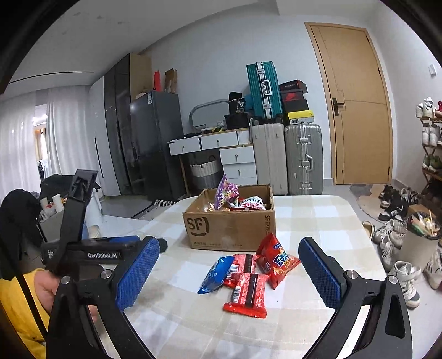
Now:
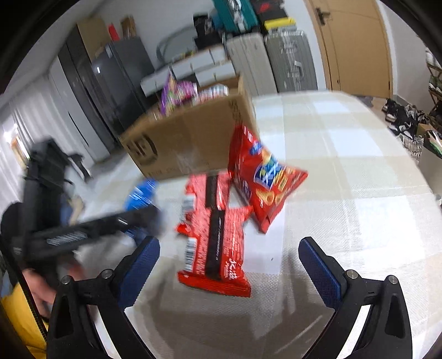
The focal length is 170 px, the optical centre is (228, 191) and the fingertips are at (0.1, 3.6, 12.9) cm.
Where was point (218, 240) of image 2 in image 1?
[253, 288]
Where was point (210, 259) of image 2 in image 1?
[248, 297]
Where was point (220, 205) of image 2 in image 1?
[252, 272]
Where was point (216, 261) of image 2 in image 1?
[251, 298]
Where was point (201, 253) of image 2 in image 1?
[244, 294]
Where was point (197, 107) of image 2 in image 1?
[245, 212]
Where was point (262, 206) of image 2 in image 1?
[276, 275]
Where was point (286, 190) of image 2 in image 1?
[288, 269]
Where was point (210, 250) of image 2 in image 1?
[248, 293]
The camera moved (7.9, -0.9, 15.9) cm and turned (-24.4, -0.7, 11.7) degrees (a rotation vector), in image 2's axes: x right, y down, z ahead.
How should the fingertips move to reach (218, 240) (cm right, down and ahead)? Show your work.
In image 1: (253, 288)
Lens distortion: too large to triangulate
Depth by eye: about 15.5 cm
Right of the camera: about -0.9 cm
Down from the camera: about 4.7 cm
From the fingertips = (right, down, depth) - fingertips = (-0.9, 4.7, 15.5) - (0.1, 3.6, 12.9) = (-1.0, 1.1, 2.6) cm
Between the fingers? no
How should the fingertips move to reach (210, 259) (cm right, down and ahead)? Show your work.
In image 1: (248, 297)
Lens distortion: too large to triangulate
Depth by eye: about 14.8 cm
Right of the camera: about -1.7 cm
Down from the camera: about 6.3 cm
From the fingertips = (right, down, depth) - fingertips = (-1.7, 6.3, 14.8) - (0.1, 3.6, 12.9) = (-1.8, 2.7, 1.9) cm
Between the fingers? no
